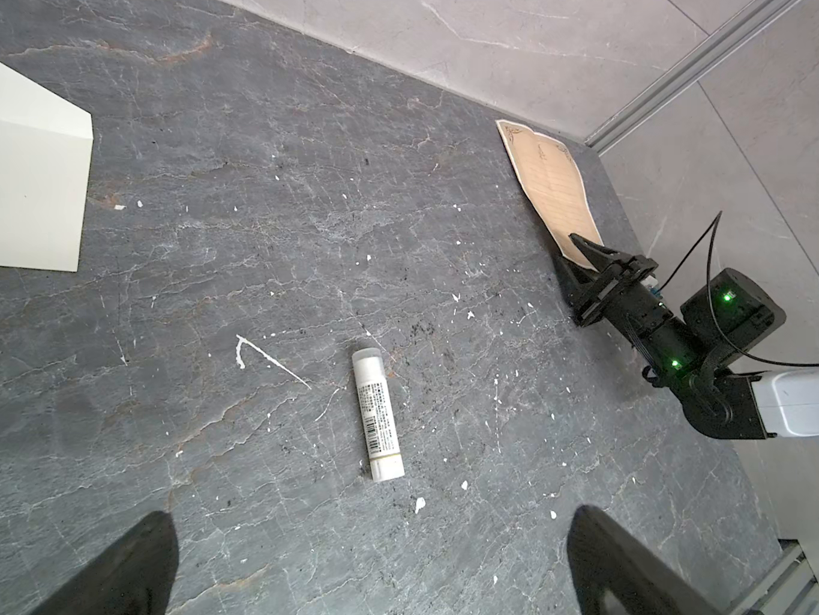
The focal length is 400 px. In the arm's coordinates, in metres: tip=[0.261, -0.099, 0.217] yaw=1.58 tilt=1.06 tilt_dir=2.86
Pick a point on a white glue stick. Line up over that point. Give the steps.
White glue stick: at (368, 359)
Going straight down, the gripper lands at: (217, 547)
Error right in the image ≈ 0.094 m
Error up in the image ≈ 0.126 m
Image right, in the arm's axes = (cos(yaw), sin(yaw)) = (cos(1.58), sin(1.58)) = (-0.009, 1.000)
Image up, in the arm's axes = (-sin(yaw), cos(yaw)) = (-1.000, -0.009)
Move = error right × image right + error up × image up = 0.094 × (-0.009, 1.000) + 0.126 × (-1.000, -0.009) = (-0.127, 0.093) m
Goal = tip + move = (0.261, -0.099) + (-0.127, 0.093) = (0.134, -0.006) m
Length of the move = √((-0.127)² + 0.093²) = 0.157 m
Already lined up (within 0.02 m)? 0.157 ≥ 0.02, so no
